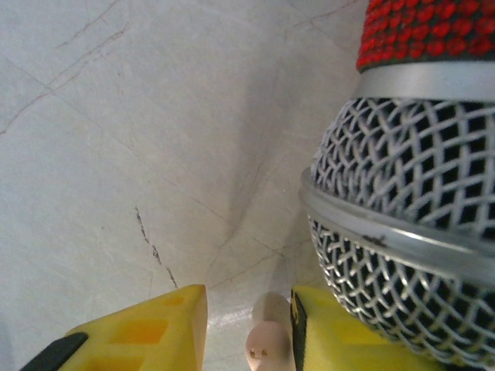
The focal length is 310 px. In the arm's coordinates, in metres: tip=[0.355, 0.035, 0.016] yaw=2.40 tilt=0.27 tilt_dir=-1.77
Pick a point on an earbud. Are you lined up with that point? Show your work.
Earbud: pixel (267, 348)
Going straight down, the gripper lands at: (251, 291)
Gap right in the image ≈ 0.006 m
Gap up in the image ≈ -0.012 m
Image right, in the arm's axes = (cos(yaw), sin(yaw)) = (cos(2.40), sin(2.40)) = (-0.737, 0.675)
Image up, in the arm's axes = (-sin(yaw), cos(yaw)) = (-0.675, -0.737)
Move = gap right × image right + gap up × image up = 0.006 × (-0.737, 0.675) + (-0.012) × (-0.675, -0.737) = (0.004, 0.013) m
New position = tip + move = (0.355, 0.035) + (0.004, 0.013) = (0.359, 0.048) m
Distance to move = √(0.004² + 0.013²) = 0.014 m
Lined up (within 0.02 m)? 0.014 < 0.02, so yes
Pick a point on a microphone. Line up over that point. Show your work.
Microphone: pixel (402, 194)
Going straight down, the gripper lands at: (251, 291)
Gap right in the image ≈ 0.029 m
Gap up in the image ≈ 0.043 m
Image right, in the arm's axes = (cos(yaw), sin(yaw)) = (cos(2.40), sin(2.40)) = (-0.737, 0.675)
Image up, in the arm's axes = (-sin(yaw), cos(yaw)) = (-0.675, -0.737)
Move = gap right × image right + gap up × image up = 0.029 × (-0.737, 0.675) + 0.043 × (-0.675, -0.737) = (-0.050, -0.012) m
New position = tip + move = (0.355, 0.035) + (-0.050, -0.012) = (0.305, 0.023) m
Distance to move = √((-0.050)² + (-0.012)²) = 0.051 m
Lined up before the move (within 0.02 m)? 0.051 ≥ 0.02, so no
